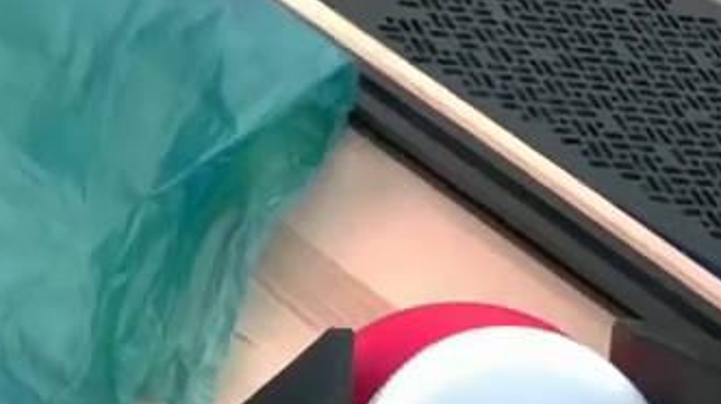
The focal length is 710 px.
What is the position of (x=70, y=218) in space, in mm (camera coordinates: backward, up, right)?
(-241, -6, -96)

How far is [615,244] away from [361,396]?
21.4 cm

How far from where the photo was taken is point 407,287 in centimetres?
28.0

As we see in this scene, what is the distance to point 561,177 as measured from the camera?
296mm

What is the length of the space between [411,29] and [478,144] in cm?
30.5

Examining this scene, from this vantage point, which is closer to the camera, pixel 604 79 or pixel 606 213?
pixel 606 213

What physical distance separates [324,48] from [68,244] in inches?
4.23

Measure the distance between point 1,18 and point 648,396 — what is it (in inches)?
10.36

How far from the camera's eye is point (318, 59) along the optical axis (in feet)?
0.80

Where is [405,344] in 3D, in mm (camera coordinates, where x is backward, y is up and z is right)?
(-113, -23, 7)

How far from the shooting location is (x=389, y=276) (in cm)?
28.0

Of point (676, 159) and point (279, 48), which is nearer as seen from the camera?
point (279, 48)

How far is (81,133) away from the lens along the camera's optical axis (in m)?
0.25

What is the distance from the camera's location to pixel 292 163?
24.8 cm

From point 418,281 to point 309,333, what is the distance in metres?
0.05

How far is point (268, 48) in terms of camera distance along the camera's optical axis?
0.24 m

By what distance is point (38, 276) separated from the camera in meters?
0.23

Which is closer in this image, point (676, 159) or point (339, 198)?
point (339, 198)

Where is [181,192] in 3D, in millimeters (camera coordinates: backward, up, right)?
(-234, 3, -58)

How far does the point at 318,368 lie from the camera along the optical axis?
0.295 feet

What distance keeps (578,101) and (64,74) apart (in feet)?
1.38

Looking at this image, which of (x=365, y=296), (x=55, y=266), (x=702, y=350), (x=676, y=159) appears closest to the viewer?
(x=702, y=350)

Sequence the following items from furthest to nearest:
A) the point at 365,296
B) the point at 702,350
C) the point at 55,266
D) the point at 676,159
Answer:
the point at 676,159
the point at 365,296
the point at 55,266
the point at 702,350
